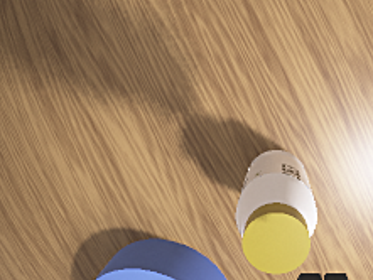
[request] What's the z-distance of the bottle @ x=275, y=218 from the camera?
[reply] I'd say 14.8 centimetres.
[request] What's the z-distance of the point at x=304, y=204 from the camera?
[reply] I'd say 16.6 centimetres.
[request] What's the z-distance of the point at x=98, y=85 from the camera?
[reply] I'd say 27.0 centimetres.
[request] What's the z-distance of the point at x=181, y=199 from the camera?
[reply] I'd say 26.9 centimetres.
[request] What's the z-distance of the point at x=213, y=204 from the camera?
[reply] I'd say 26.4 centimetres.
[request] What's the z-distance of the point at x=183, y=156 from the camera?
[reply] I'd say 26.3 centimetres.
